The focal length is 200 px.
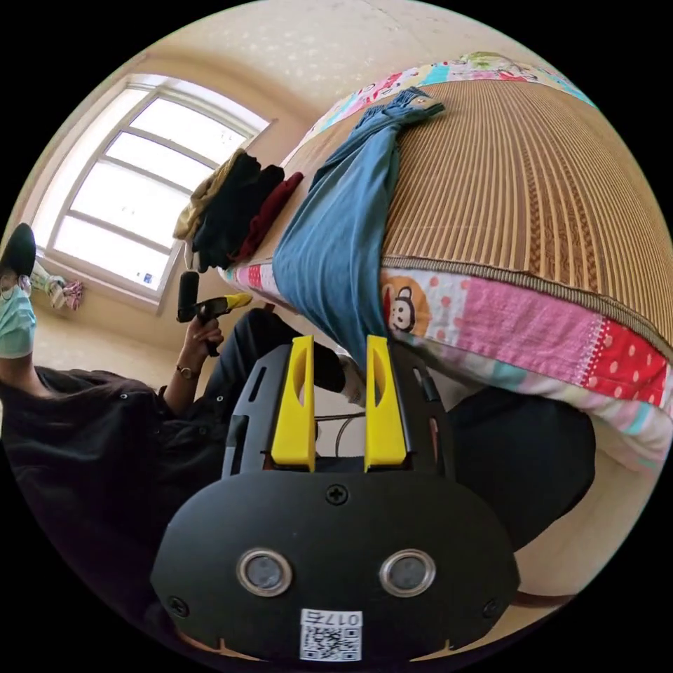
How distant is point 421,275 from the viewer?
0.526 ft

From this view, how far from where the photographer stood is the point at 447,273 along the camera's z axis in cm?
14.3

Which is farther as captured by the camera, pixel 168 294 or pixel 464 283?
pixel 168 294

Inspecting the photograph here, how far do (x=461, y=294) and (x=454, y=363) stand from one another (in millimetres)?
68

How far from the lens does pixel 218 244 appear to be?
0.50 metres

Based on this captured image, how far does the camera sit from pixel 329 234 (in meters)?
0.24

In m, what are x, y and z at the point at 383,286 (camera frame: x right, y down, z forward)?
(0.048, -0.058, 0.192)

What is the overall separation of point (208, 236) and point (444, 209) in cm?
61.6

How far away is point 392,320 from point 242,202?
0.58m

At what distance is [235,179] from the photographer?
412 millimetres

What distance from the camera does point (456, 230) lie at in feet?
0.46

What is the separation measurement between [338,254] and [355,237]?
0.03 metres

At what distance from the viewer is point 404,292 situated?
0.17 metres

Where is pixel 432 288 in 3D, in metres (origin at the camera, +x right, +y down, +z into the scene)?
(0.083, -0.047, 0.155)

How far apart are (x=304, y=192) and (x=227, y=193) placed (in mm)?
241

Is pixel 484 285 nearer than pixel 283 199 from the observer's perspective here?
Yes

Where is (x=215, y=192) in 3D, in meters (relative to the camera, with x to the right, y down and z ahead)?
(-0.352, -0.437, 0.406)

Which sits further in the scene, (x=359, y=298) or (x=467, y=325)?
(x=359, y=298)

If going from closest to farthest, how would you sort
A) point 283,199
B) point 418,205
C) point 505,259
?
point 505,259 → point 418,205 → point 283,199

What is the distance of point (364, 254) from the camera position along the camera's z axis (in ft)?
0.63

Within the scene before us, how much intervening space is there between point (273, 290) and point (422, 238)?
0.32m

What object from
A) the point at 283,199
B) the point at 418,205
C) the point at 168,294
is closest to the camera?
the point at 418,205

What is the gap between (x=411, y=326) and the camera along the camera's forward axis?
178 millimetres
